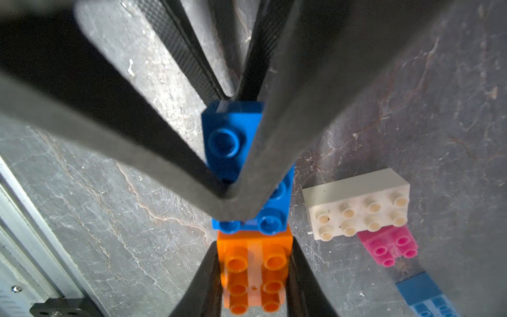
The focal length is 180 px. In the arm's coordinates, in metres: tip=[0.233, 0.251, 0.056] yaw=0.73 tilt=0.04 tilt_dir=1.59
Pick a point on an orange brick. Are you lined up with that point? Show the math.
Orange brick: at (254, 254)
Going straight down, the gripper lands at: (249, 194)
Offset right in the image ≈ 0.002 m
Offset up in the image ≈ 0.011 m (measured in the arm's xy plane; from this camera angle, the point appears below the landing spot)
Image right, in the arm's axes = (cos(yaw), sin(yaw)) = (cos(0.73), sin(0.73)) = (0.745, 0.667)
Image up, in the arm's axes = (-sin(yaw), cos(yaw)) = (-0.667, 0.745)
Move = offset right × image right + offset up × image up = 0.002 × (0.745, 0.667) + 0.011 × (-0.667, 0.745) = (-0.006, 0.010) m
Target = tip + move = (0.233, 0.251) + (-0.006, 0.010) = (0.227, 0.261) m
Length of the move = √((-0.006)² + 0.010²) = 0.012 m
Lined up (within 0.02 m)? 0.012 < 0.02, so yes
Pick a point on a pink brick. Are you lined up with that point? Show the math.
Pink brick: at (388, 243)
Going straight down, the gripper lands at: (249, 194)
Offset right in the image ≈ 0.104 m
Offset up in the image ≈ -0.026 m
Image right, in the arm's axes = (cos(yaw), sin(yaw)) = (cos(0.73), sin(0.73)) = (0.745, 0.667)
Image up, in the arm's axes = (-sin(yaw), cos(yaw)) = (-0.667, 0.745)
Move = offset right × image right + offset up × image up = 0.104 × (0.745, 0.667) + (-0.026) × (-0.667, 0.745) = (0.095, 0.050) m
Target = tip + move = (0.233, 0.251) + (0.095, 0.050) = (0.328, 0.301) m
Length of the move = √(0.095² + 0.050²) = 0.107 m
Lined up (within 0.02 m)? 0.107 ≥ 0.02, so no
